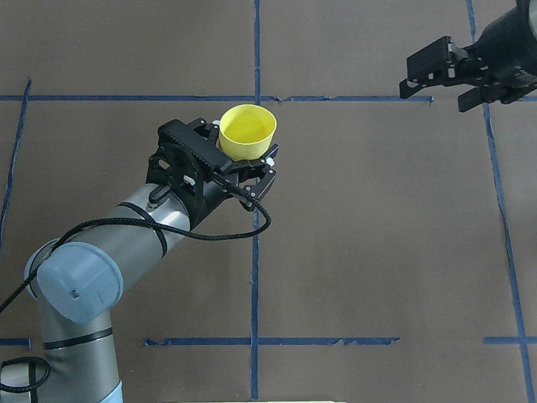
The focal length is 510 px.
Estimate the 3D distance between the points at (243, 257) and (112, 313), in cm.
21.0
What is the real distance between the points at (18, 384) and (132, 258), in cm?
18.5
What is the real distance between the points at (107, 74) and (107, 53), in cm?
4.5
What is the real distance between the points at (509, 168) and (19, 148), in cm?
81.5
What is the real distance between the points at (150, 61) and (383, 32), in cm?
42.8
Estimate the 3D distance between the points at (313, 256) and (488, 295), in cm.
27.3
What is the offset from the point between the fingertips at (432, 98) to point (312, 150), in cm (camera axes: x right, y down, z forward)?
-13.1, 6.1, 22.1
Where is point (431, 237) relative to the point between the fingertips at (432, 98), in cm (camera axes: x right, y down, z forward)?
5.4, 20.1, 17.3
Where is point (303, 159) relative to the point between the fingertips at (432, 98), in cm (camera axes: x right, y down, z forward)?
-14.6, 7.7, 21.5
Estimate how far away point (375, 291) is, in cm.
78.5
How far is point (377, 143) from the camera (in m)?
0.87
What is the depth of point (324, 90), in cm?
90.1
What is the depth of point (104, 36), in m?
0.94
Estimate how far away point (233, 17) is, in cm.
95.9
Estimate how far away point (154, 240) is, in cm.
53.4
